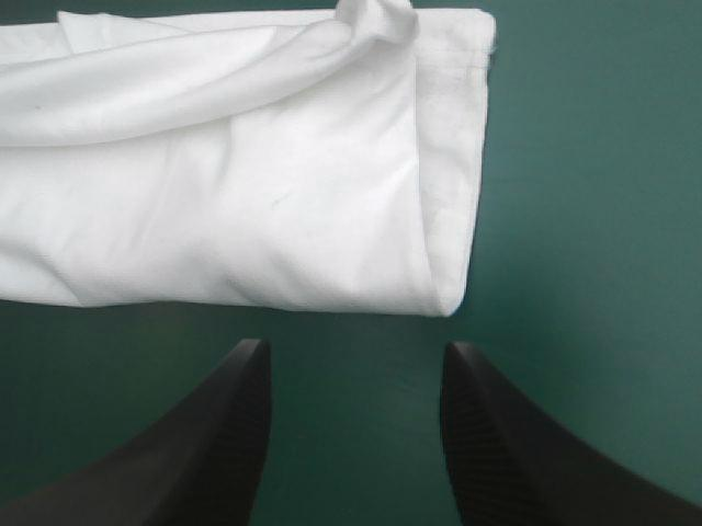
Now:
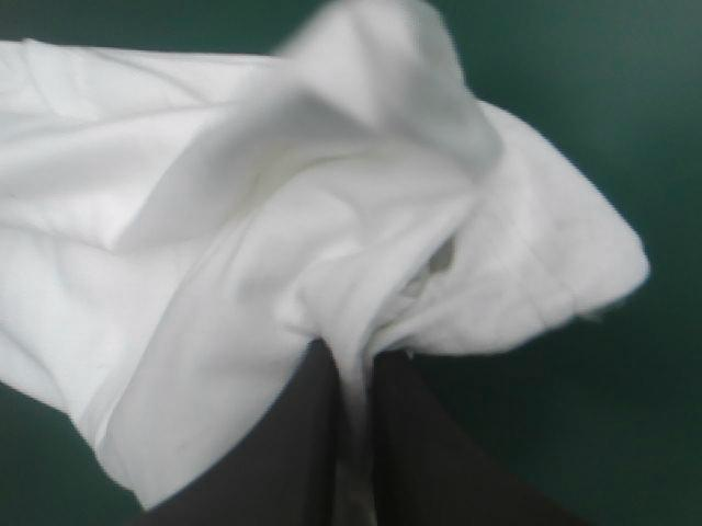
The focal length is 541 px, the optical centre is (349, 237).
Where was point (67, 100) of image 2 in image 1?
[94, 45]
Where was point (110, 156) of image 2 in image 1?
[134, 68]
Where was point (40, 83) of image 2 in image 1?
[70, 37]
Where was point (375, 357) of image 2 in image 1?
on the gripper
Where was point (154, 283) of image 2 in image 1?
[164, 148]
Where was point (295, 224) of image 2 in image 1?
[271, 79]
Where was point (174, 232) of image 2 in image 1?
[182, 110]
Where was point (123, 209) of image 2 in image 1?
[142, 103]
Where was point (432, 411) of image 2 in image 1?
on the gripper
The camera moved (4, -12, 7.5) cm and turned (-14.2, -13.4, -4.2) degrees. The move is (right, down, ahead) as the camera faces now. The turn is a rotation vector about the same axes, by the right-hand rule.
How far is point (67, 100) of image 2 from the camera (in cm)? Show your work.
In image 1: (94, 45)
Lens distortion: small
Corrected for the turn = (94, 45) rotated by (14.2, 13.4, 4.2) degrees = (234, -116)
Parallax in y = -116 − 100 = -216 px
Pixels from centre = -116 − 237 = -353 px
Depth = (focal length × move down − pixels from centre × move ahead) / parallax = (541 × (-12) − (-353) × 7.5) / (-216) = (-6492 − (-2647.5)) / (-216) = -3844.5 / (-216) = 17.8 cm
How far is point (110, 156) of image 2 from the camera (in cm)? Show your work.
In image 1: (134, 68)
Lens distortion: small
Corrected for the turn = (134, 68) rotated by (14.2, 13.4, 4.2) degrees = (273, -91)
Parallax in y = -91 − 156 = -247 px
Pixels from centre = -91 − 237 = -328 px
Depth = (focal length × move down − pixels from centre × move ahead) / parallax = (541 × (-12) − (-328) × 7.5) / (-247) = (-6492 − (-2460)) / (-247) = -4032 / (-247) = 16.3 cm
